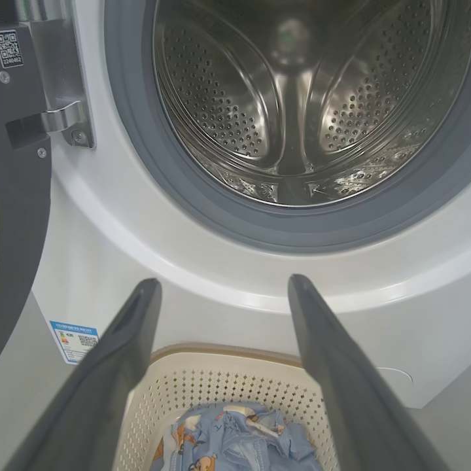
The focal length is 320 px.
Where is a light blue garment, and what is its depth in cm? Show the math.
Position in the image: (229, 437)
Endpoints: (163, 436), (305, 436)
Span in the image = 305 - 163 = 142 px
True span ~ 18.7 cm
Distance from the camera = focal length * true span / span in the image = 320 * 18.7 / 142 = 42.1 cm
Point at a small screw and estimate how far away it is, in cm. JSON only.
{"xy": [78, 135], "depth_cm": 27.2}
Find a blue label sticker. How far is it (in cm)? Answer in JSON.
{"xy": [78, 337], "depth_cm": 44.3}
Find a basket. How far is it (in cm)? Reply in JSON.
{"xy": [197, 377], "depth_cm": 44.1}
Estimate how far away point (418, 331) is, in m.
0.375
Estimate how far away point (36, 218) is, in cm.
24.4
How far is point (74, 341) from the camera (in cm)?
45.1
